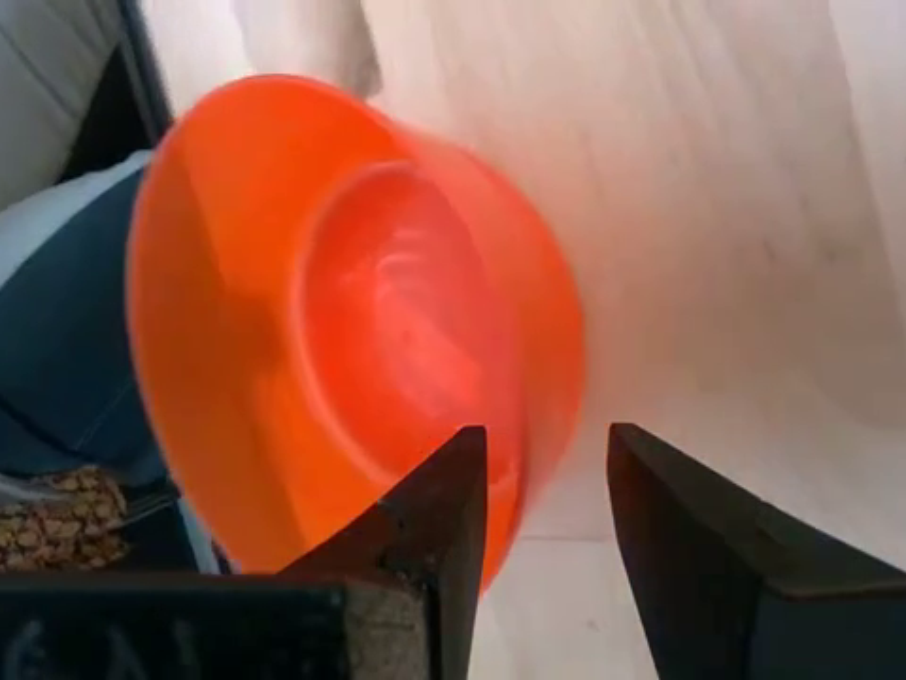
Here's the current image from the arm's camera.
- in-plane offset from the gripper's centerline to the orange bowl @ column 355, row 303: 46 millimetres to the left, 7 millimetres up
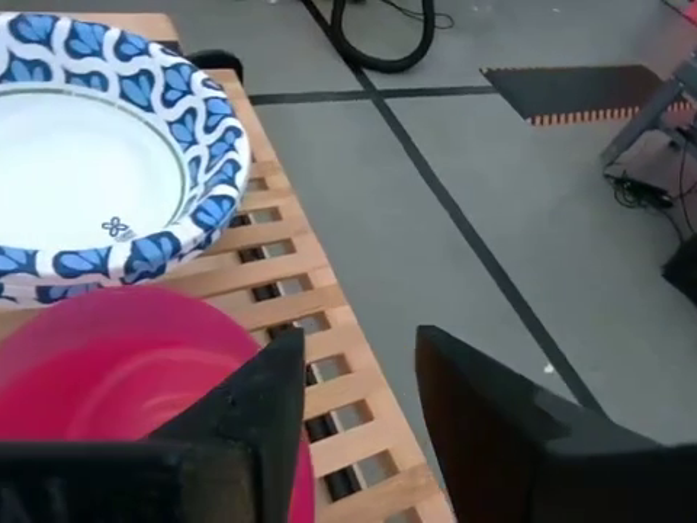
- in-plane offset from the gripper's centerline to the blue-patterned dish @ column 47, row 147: 170 millimetres to the left, 23 millimetres up
